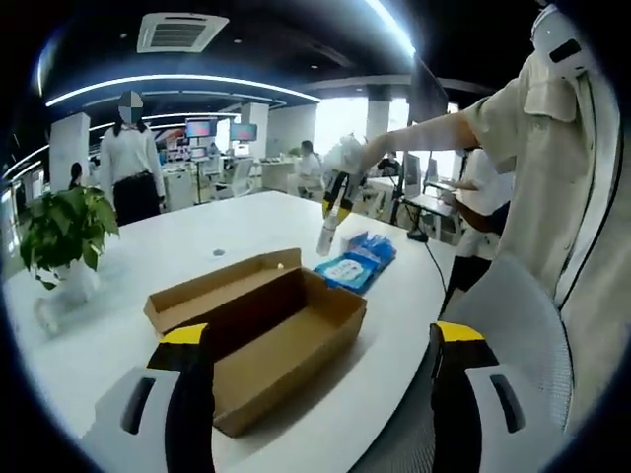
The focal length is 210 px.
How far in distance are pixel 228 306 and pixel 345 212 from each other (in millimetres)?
316

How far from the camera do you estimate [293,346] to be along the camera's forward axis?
322 mm

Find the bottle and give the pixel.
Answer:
(327,235)

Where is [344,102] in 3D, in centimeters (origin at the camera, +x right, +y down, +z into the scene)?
(60.0, -356.9, 482.1)

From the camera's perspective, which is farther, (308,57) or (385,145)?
(308,57)

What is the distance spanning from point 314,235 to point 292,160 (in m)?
3.74

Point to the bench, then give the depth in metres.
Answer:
(246, 227), 0.789 metres

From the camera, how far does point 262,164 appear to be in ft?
12.49

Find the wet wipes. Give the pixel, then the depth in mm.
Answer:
(357,264), 543 mm

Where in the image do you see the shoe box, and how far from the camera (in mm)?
(261, 329), 345 mm

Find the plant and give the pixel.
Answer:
(65, 232)

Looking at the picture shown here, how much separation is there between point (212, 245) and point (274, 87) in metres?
5.11

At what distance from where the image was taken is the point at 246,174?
8.672 ft

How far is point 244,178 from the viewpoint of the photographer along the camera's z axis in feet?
8.59

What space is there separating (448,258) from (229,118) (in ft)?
23.74

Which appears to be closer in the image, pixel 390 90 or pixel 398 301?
pixel 398 301

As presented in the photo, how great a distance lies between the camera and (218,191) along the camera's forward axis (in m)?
2.59

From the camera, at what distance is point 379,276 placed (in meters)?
0.55

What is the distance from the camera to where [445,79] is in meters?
2.58

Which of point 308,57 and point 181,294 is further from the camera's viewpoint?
point 308,57

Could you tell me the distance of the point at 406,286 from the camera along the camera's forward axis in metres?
0.52

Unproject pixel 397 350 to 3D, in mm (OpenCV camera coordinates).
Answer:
(140, 215, 325)
